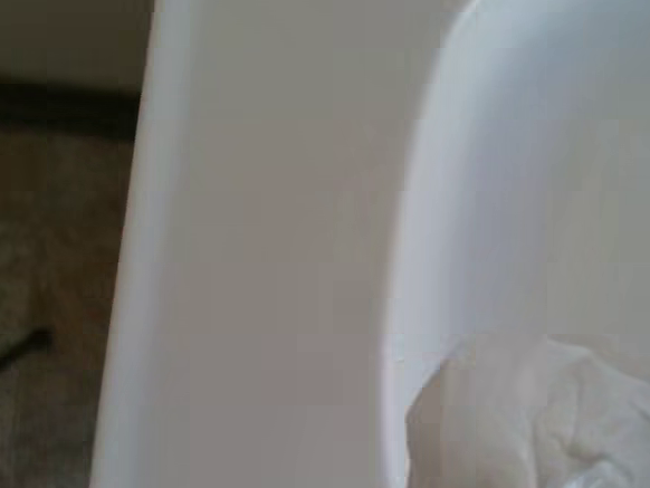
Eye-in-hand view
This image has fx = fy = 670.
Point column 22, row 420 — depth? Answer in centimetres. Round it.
Somewhere near 123 centimetres.
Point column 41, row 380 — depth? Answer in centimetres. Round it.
Somewhere near 123 centimetres.
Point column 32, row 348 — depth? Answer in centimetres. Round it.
Somewhere near 122 centimetres.
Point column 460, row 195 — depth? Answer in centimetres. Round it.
Somewhere near 35 centimetres.
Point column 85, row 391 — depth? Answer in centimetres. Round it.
Somewhere near 123 centimetres.
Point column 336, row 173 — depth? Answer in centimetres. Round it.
Somewhere near 35 centimetres.
